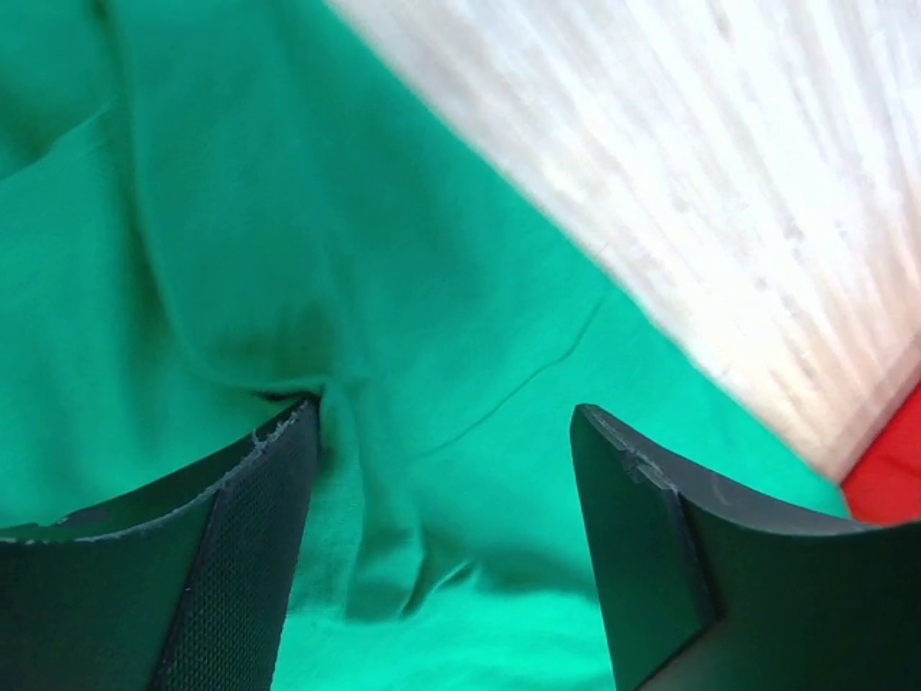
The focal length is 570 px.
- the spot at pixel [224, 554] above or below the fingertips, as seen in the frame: below
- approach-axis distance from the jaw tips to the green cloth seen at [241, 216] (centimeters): 3
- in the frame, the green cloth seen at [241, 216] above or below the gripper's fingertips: above
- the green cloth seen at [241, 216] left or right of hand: left
